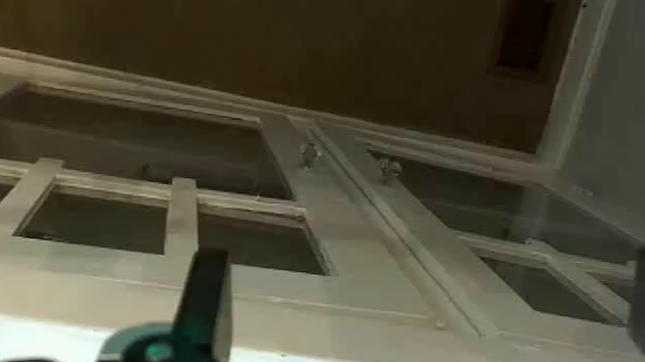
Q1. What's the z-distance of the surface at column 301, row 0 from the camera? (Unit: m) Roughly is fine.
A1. 1.40 metres

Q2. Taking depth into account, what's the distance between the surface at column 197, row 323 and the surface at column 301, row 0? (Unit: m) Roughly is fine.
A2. 1.33 metres

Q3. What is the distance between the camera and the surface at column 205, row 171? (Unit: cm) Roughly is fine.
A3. 84 centimetres

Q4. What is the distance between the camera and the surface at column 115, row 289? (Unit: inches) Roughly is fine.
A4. 16 inches

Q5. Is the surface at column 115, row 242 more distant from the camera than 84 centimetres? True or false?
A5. False

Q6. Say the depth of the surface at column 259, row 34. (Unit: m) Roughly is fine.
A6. 1.40 metres

